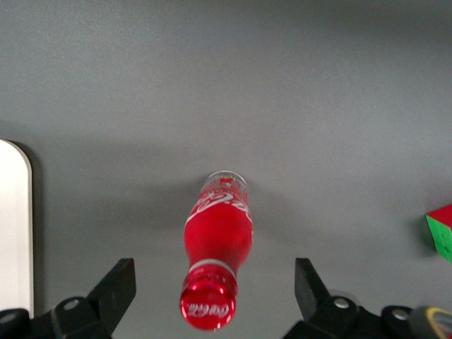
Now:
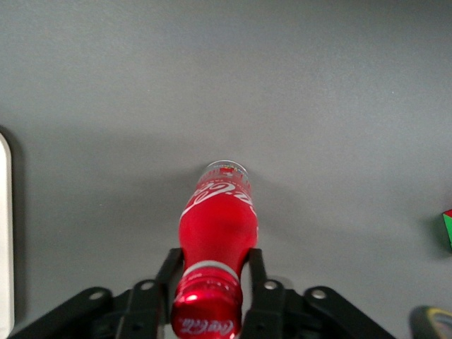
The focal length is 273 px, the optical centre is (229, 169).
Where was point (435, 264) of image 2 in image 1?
[420, 262]
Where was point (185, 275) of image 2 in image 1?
[190, 270]
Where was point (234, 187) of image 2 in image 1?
[232, 197]
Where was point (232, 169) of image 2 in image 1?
[231, 180]
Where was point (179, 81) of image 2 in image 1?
[181, 100]
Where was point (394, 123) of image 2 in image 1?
[377, 133]
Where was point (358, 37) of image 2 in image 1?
[342, 58]
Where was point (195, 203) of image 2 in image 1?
[198, 211]
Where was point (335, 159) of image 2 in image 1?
[325, 167]
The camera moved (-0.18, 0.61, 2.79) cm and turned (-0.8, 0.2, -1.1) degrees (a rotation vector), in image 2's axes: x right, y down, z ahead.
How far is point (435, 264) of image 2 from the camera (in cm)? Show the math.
Match in image 1: (420, 262)
Lens distortion: small
Corrected for the turn = (420, 262) rotated by (0.8, -0.2, 1.1) degrees = (416, 261)
Shift in x = 416 - 435 = -19 px
Pixels from centre = 416 - 229 = 187 px
Depth = (focal length * move right - pixels from centre * move ahead) / shift = (273 * (-0.18) - 187 * 2.79) / (-19) = (-49.14 - 521.73) / (-19) = -570.87 / (-19) = 30.0 cm
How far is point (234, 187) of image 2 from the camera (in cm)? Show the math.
Match in image 1: (232, 197)
Lens distortion: small
Corrected for the turn = (232, 197) rotated by (0.8, -0.2, 1.1) degrees = (231, 193)
Shift in y = 193 - 187 = 6 px, too small to triangulate
Estimated depth ≈ 19.2 cm
